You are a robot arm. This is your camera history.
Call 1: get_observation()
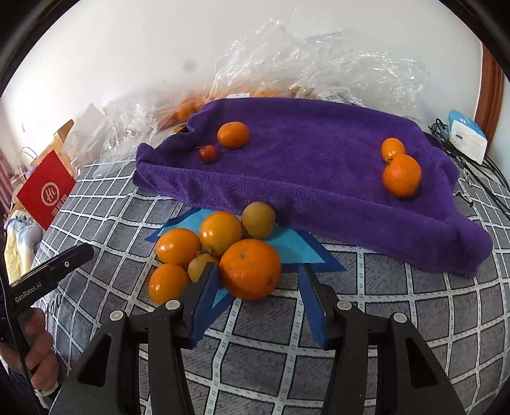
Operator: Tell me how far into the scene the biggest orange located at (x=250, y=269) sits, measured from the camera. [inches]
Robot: 4
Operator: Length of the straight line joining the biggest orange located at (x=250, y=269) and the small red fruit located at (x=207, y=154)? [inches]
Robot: 6
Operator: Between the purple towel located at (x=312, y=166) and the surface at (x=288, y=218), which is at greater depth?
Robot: purple towel located at (x=312, y=166)
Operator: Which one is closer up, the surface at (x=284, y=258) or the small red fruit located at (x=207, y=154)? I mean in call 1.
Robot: surface at (x=284, y=258)
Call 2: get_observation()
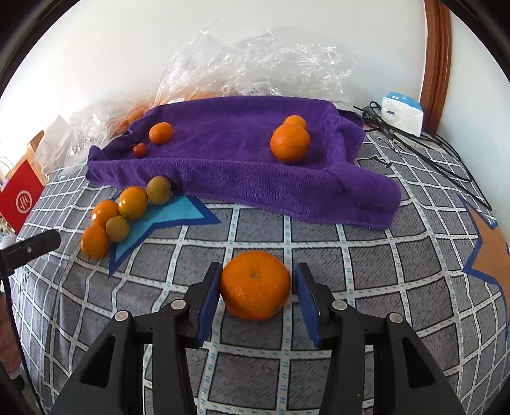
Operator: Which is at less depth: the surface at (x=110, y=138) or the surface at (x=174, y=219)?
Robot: surface at (x=174, y=219)
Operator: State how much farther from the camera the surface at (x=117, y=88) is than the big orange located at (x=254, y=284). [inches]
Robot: 11
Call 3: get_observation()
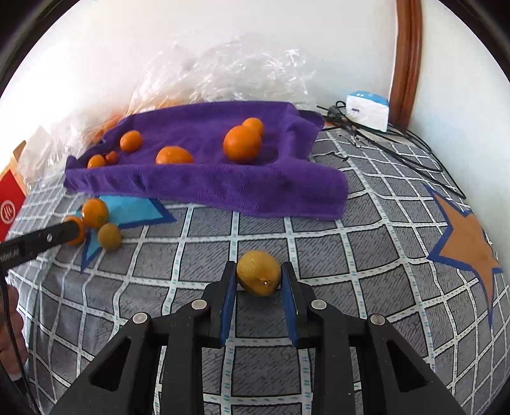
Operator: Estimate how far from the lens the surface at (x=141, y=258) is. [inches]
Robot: 5
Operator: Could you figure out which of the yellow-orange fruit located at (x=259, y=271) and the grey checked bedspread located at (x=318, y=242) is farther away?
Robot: grey checked bedspread
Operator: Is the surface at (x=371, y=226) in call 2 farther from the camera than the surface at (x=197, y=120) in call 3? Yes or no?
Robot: no
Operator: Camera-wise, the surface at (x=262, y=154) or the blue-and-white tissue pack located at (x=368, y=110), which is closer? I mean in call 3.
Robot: surface at (x=262, y=154)
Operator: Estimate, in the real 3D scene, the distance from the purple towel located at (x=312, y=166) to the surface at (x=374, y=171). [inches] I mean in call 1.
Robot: 3
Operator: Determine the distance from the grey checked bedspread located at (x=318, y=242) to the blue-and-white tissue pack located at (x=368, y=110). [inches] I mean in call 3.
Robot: 12
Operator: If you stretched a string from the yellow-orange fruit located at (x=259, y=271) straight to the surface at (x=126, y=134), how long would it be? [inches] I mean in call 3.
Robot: 12
